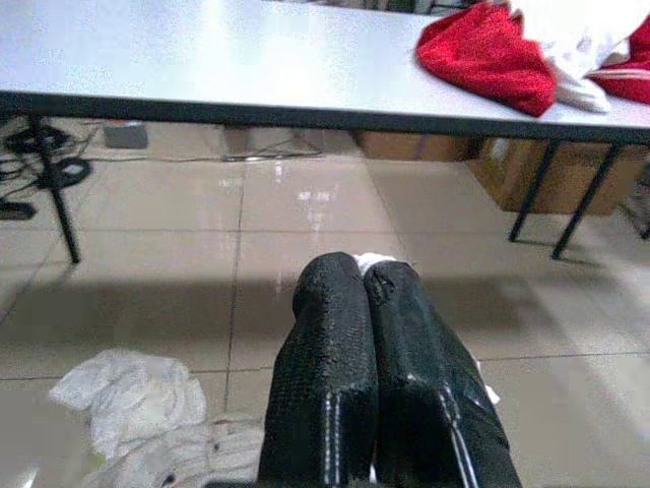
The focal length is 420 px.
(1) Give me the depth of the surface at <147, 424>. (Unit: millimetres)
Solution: around 804mm
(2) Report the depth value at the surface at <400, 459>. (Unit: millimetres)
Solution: around 61mm
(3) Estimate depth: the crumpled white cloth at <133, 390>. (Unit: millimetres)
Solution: around 852mm
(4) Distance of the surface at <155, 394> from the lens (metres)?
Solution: around 0.858m
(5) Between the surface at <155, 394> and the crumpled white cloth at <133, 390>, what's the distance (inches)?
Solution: around 1.8in
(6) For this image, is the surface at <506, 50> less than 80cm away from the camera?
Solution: yes
